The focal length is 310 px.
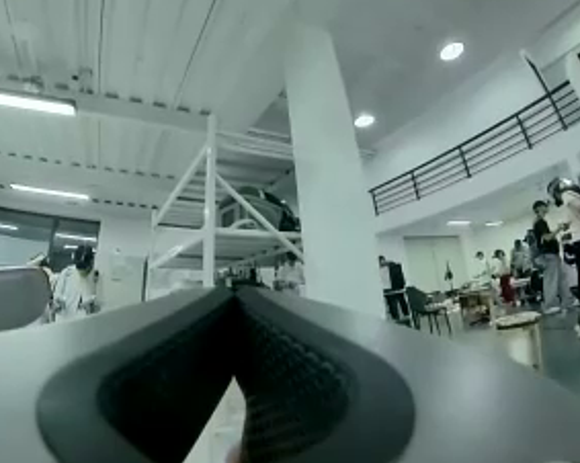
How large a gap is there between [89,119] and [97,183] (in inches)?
68.42

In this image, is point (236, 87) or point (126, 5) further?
point (236, 87)

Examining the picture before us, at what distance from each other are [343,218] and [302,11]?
4.361ft

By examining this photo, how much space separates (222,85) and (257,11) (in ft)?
2.888

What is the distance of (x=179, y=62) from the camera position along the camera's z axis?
2.134 meters

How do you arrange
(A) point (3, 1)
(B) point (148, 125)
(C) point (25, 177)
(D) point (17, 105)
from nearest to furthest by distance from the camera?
(A) point (3, 1)
(D) point (17, 105)
(B) point (148, 125)
(C) point (25, 177)

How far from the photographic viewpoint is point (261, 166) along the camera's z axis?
5.834 feet

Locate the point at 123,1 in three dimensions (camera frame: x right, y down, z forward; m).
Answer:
(-1.080, -1.470, 1.453)

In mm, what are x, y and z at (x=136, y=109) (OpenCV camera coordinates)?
(-1486, -1129, 2577)

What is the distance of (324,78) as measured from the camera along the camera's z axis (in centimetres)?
155.7

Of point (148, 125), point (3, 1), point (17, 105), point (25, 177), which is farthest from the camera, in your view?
point (25, 177)

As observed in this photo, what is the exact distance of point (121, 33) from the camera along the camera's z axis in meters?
1.727

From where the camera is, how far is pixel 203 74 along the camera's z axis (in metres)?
2.326

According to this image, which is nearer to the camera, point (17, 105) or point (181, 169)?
point (17, 105)

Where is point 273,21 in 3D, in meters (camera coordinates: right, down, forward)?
(-0.079, -1.459, 1.835)

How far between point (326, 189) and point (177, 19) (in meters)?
1.595

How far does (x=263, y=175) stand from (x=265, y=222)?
53.1cm

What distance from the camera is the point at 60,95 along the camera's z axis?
223.5cm

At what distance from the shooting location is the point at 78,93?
2.294 metres

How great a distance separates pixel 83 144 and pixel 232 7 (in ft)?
9.278

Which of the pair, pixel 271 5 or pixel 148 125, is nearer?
pixel 271 5

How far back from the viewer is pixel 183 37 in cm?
187.8

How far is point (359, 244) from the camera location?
1378 mm
